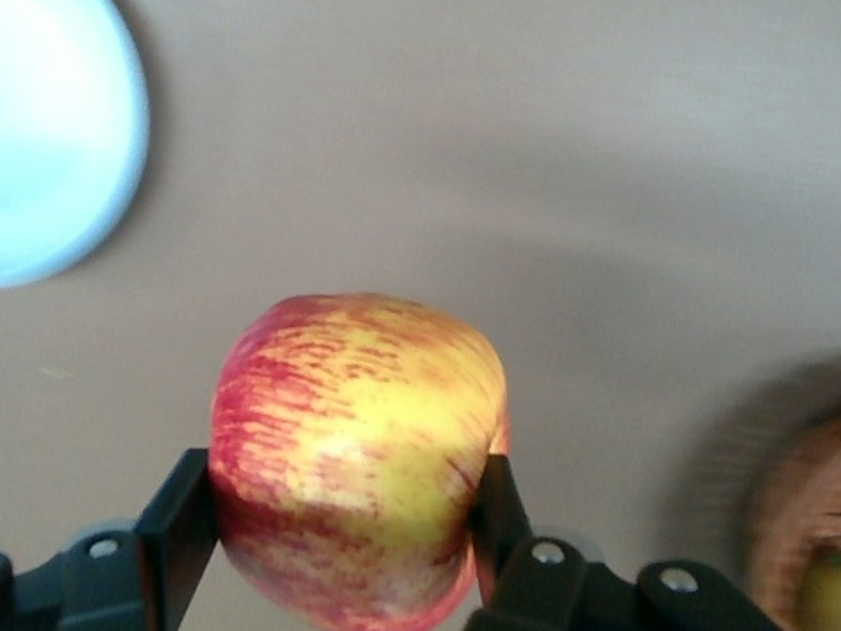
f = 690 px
The width of the apple seen at (x=359, y=410) is 5.6 cm.
